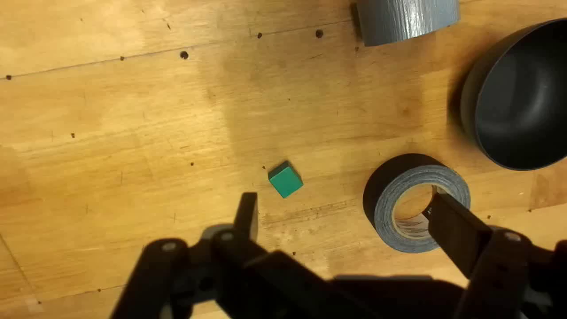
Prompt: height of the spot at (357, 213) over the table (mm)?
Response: 0

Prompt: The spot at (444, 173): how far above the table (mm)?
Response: 47

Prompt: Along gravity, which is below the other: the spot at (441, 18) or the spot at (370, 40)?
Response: spot at (370, 40)

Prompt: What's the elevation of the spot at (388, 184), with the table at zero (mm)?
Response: 46

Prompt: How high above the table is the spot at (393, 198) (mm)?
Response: 47

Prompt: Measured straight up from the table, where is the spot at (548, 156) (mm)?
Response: 55

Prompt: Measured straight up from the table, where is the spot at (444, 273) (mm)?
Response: 0

